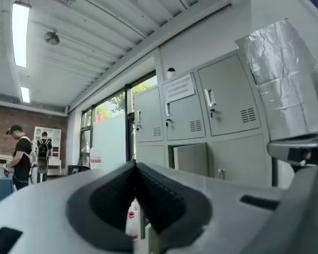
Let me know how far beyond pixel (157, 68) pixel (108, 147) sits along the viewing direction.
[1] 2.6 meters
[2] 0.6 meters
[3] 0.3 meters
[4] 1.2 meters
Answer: 4
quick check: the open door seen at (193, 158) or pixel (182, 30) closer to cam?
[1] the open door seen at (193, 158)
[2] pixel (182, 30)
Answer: 1
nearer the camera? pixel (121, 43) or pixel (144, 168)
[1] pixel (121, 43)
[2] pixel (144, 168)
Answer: 2
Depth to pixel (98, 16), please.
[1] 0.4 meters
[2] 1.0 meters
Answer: 2
